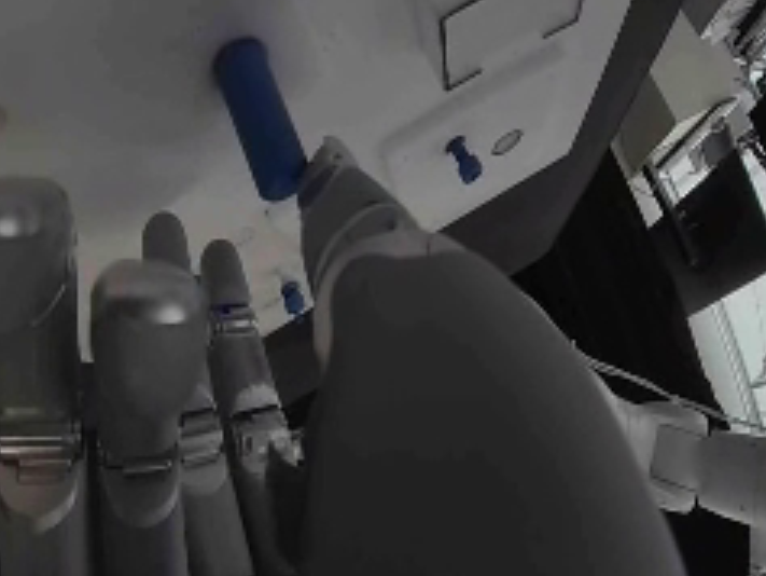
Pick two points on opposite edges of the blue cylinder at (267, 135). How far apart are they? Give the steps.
Physical span ≈ 4.1 cm
Edges: (234, 44), (290, 196)
Span in pixels = sqrt((290 - 234)^2 + (196 - 44)^2) = 162 px
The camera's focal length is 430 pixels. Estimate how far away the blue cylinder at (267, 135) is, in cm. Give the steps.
Depth = focal length * physical span / span in pixels = 430 * 4.1 / 162 = 10.9 cm
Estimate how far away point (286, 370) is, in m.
0.513
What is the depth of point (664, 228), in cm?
141.2
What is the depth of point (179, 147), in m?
0.138
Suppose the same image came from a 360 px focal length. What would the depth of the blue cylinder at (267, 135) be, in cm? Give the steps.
Depth = focal length * physical span / span in pixels = 360 * 4.1 / 162 = 9.1 cm
